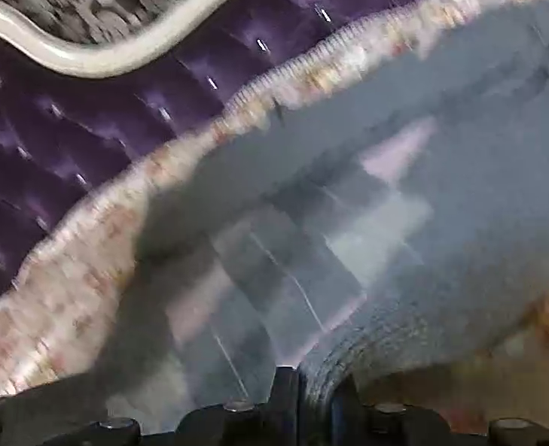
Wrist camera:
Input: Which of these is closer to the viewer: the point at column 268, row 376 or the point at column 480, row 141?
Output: the point at column 268, row 376
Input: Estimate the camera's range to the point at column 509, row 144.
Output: 11.6 in
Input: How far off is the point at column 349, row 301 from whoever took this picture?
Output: 10.8 in
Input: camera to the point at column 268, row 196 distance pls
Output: 17.5 in
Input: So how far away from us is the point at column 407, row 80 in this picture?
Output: 17.9 in
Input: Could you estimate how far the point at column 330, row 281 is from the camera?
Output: 11.7 in
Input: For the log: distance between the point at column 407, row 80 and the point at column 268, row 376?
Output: 11.5 in
